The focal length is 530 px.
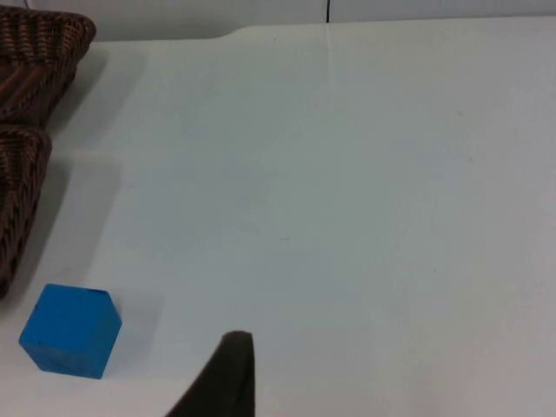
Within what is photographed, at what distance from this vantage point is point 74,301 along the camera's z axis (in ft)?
1.303

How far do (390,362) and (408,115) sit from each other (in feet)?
0.991

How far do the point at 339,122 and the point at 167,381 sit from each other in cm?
33.8

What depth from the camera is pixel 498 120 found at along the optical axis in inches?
23.20

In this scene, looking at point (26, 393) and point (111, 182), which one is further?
point (111, 182)

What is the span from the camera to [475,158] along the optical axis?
1.809ft

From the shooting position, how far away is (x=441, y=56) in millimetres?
670

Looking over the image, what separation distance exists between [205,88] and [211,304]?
0.302 metres

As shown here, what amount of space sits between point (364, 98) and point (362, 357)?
326 millimetres

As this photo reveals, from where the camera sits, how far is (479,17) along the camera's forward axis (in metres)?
0.726

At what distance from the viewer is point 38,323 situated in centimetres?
38.7

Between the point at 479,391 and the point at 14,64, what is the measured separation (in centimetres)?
62.2

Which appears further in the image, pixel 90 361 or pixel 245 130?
pixel 245 130

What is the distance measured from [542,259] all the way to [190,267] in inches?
12.20

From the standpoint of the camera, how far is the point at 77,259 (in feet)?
1.577

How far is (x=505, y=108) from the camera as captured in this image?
602 millimetres

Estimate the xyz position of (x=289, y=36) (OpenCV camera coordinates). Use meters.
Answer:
(0.017, -0.248, 0.705)

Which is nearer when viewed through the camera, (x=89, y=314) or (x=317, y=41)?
(x=89, y=314)

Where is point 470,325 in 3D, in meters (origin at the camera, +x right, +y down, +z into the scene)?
(0.156, 0.082, 0.429)

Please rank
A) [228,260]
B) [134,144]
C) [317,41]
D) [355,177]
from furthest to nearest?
[317,41]
[134,144]
[355,177]
[228,260]

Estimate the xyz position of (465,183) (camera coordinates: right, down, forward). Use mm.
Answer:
(187, -40, 529)

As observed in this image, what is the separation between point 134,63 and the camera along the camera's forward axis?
2.209ft

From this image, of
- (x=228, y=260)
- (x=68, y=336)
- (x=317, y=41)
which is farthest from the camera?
(x=317, y=41)
